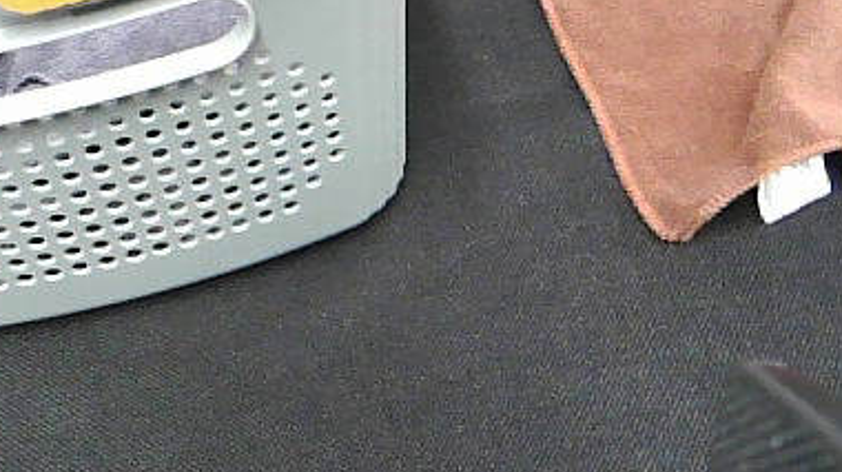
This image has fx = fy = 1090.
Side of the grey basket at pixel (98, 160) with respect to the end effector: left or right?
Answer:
left
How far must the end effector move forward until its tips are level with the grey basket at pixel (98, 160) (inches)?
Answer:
9.5
